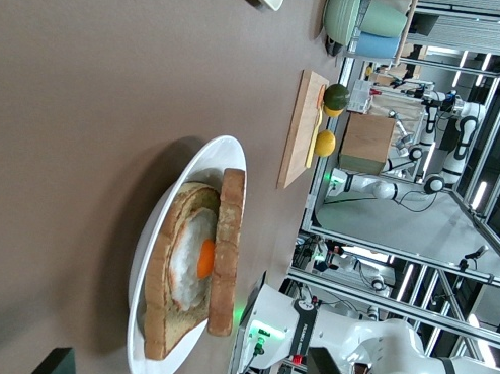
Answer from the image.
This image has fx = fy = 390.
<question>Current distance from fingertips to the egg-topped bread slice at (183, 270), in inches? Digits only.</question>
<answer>5.7</answer>
